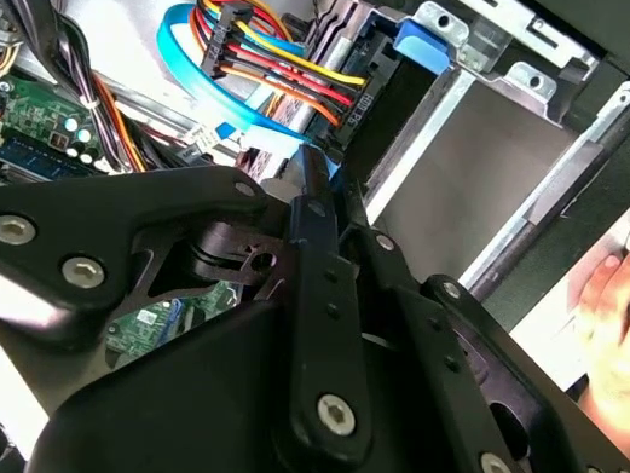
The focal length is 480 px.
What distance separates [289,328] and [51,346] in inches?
1.41

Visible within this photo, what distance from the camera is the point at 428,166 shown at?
0.291 metres

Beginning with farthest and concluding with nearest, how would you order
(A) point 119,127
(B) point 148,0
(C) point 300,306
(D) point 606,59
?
(B) point 148,0 → (A) point 119,127 → (D) point 606,59 → (C) point 300,306

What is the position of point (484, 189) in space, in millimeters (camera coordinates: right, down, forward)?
(78, -22, 225)

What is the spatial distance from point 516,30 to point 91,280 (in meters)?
0.128

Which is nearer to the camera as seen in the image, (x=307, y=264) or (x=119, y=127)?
(x=307, y=264)

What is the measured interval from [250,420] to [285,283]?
31 millimetres

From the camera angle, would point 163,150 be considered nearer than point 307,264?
No

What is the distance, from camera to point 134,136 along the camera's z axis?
0.243 meters

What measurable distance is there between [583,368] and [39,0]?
19.17 inches

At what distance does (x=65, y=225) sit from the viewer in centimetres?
7.4

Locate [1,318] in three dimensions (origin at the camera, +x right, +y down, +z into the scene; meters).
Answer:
(-0.044, 0.012, 0.065)

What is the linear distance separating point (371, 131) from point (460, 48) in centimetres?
3.7

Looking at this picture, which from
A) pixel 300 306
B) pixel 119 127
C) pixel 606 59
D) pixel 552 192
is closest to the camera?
pixel 300 306

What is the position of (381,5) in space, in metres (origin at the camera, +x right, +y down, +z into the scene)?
(0.021, -0.073, 0.148)

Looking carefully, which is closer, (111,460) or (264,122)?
(111,460)

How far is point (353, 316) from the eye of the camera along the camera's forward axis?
0.087m

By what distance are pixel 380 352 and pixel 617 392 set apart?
399 mm

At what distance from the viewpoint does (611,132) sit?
0.150 m

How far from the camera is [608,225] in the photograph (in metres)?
0.160

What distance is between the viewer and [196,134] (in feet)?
0.846

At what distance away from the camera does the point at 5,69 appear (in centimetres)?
25.5

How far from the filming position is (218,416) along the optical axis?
0.216ft
